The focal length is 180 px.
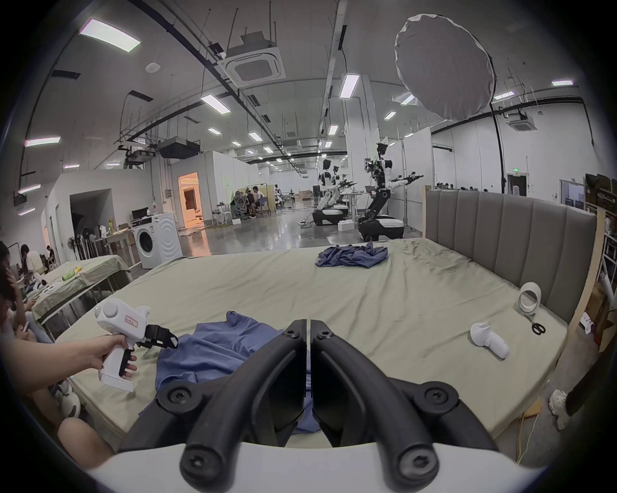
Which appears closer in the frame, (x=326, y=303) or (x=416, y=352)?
(x=416, y=352)

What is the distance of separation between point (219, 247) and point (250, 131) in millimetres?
6119

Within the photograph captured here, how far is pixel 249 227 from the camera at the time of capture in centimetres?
516.8

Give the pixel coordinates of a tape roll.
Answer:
[529, 296]

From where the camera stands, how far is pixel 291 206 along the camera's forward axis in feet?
23.954

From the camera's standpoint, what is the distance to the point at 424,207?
1.114 meters

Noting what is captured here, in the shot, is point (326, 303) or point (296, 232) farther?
point (296, 232)

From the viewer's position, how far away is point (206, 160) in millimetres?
6197

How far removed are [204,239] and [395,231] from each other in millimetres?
4371

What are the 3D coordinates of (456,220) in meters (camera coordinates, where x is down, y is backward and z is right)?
(-0.145, -0.790, 0.819)

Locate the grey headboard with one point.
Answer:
(501, 240)

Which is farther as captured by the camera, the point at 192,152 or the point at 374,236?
the point at 192,152

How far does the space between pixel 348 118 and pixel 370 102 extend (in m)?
1.134

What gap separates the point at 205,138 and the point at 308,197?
535.9 centimetres

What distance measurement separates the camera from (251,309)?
548 mm

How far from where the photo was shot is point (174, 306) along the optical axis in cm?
55.9

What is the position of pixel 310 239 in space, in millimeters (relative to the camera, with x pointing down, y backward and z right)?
(-129, -3274, 35)

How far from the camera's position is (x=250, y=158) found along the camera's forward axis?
7.576 m

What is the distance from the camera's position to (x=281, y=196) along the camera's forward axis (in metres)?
7.242
